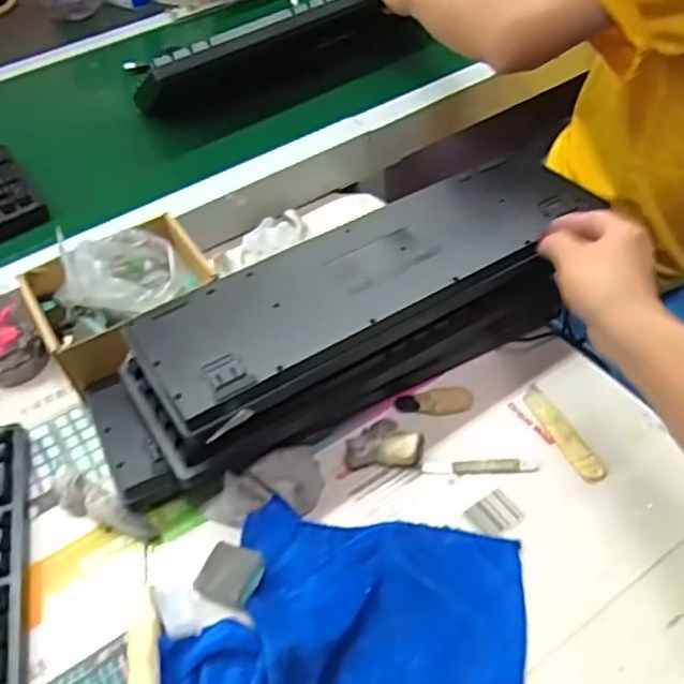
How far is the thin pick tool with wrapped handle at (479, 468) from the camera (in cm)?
56.9
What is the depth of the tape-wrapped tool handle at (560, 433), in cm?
58.7
